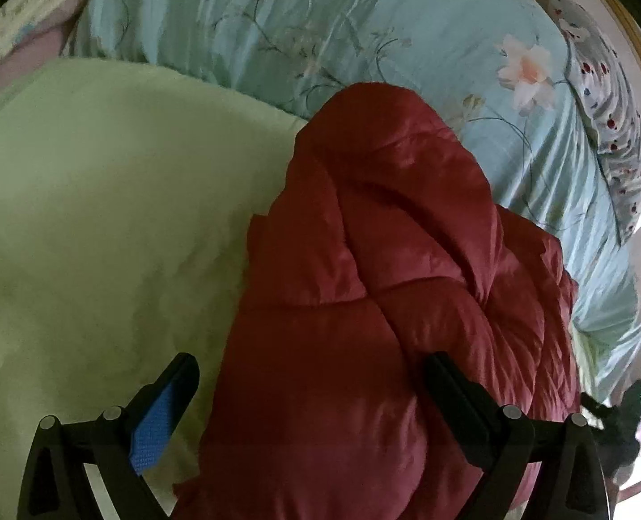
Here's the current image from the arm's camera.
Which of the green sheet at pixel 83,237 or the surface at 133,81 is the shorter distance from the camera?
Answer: The green sheet at pixel 83,237.
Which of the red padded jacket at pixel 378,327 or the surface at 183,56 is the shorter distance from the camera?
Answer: The red padded jacket at pixel 378,327.
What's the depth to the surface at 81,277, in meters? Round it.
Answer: 0.12 meters.
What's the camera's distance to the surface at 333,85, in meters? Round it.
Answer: 0.26 meters.
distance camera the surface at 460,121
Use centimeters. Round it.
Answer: 27 centimeters.
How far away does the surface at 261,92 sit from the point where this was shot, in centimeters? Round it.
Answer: 28 centimeters.
